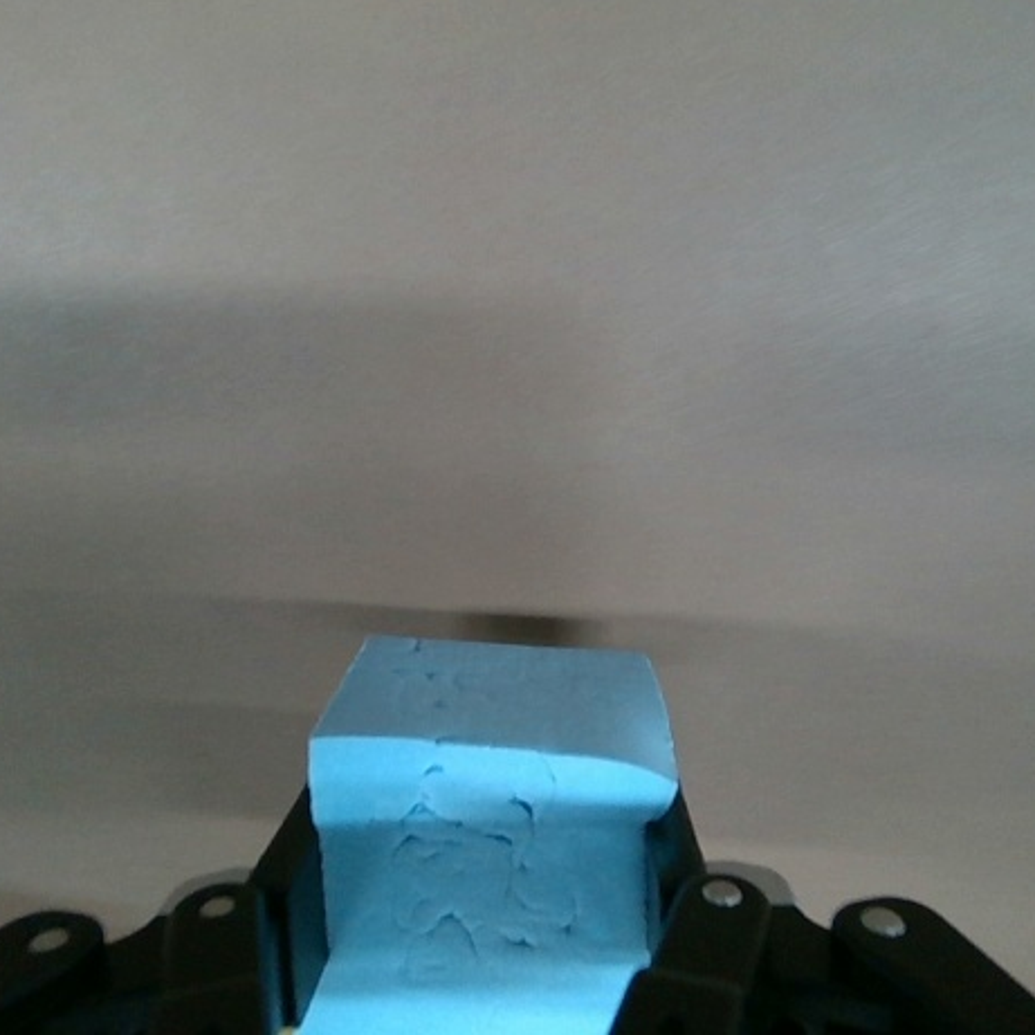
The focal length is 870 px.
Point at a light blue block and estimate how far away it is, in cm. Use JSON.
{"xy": [490, 782], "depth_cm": 13.3}
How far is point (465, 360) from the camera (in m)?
0.206
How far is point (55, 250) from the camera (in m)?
0.203
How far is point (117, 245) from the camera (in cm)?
20.2
